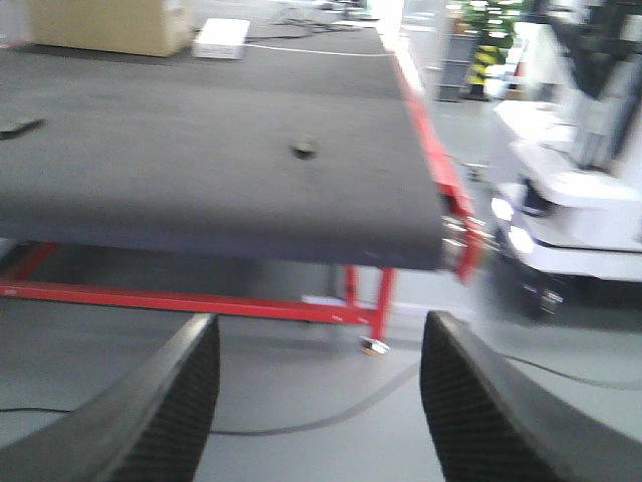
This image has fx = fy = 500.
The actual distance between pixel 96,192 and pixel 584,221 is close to 1.60 m.
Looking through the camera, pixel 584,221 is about 1.74 m away.
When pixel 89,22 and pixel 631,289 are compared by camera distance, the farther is pixel 631,289.
